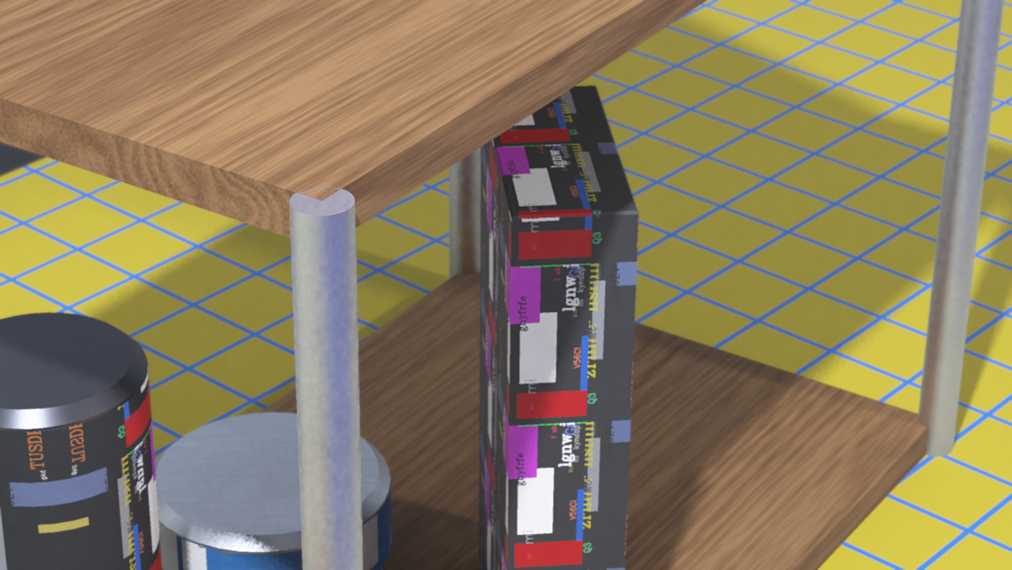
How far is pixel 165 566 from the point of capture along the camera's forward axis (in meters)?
0.849

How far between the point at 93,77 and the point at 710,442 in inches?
15.45

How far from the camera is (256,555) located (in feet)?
2.715

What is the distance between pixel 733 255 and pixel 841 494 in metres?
0.209

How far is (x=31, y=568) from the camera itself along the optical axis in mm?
754

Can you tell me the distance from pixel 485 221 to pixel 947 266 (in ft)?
0.693

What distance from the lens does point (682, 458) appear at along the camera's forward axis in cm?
93.6

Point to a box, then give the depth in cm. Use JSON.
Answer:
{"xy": [556, 341], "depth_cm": 73.6}

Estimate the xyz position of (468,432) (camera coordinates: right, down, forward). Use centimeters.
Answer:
(-1.4, 5.6, 95.1)

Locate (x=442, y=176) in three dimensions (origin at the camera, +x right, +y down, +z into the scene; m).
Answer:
(-0.030, -0.051, 1.168)

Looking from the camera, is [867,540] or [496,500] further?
[867,540]

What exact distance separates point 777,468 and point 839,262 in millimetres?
191

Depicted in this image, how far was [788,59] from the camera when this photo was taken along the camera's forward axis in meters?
1.291

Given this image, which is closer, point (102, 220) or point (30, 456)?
point (30, 456)

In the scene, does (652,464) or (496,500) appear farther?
(652,464)

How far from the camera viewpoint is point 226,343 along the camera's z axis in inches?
40.61

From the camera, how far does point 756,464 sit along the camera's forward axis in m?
0.933

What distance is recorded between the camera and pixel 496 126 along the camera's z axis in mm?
614
